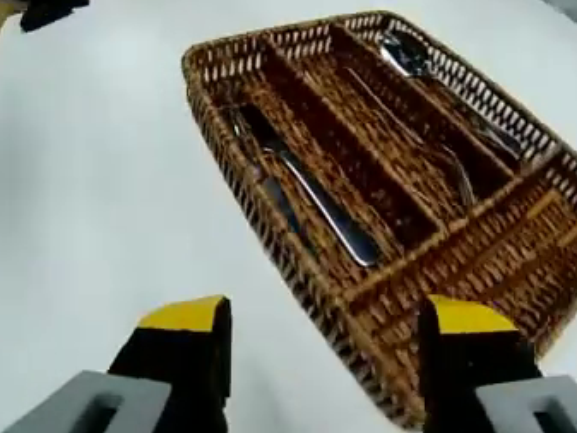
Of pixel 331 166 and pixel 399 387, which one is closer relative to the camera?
pixel 399 387

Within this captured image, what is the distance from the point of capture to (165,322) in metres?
0.098

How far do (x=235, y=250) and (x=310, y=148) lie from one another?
0.352 ft

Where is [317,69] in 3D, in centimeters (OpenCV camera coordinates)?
(3.0, -15.3, 35.4)

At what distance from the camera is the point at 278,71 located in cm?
31.3

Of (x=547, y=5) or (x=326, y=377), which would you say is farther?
(x=547, y=5)

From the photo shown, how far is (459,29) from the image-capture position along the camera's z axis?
1.487ft

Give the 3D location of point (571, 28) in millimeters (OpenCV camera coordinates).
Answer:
(643, -392, 546)

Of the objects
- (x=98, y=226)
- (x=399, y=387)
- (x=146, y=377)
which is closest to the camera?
(x=146, y=377)

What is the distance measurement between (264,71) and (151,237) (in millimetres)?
202

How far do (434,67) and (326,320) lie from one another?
0.289m

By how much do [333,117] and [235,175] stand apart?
0.282ft

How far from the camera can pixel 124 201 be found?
0.260 m

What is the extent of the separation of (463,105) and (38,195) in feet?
1.340

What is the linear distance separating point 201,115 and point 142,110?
0.078 metres

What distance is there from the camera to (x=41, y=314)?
0.666 feet

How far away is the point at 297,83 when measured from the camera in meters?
0.289

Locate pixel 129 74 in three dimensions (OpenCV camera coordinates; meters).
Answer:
(-0.179, -0.146, 0.347)

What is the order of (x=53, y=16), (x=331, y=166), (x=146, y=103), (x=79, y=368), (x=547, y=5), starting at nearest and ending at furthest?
(x=79, y=368) < (x=331, y=166) < (x=146, y=103) < (x=53, y=16) < (x=547, y=5)

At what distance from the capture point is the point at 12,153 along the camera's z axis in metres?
0.277

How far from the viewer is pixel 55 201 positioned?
253 mm

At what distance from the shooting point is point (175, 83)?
0.341 meters

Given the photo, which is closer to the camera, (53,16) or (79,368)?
(79,368)
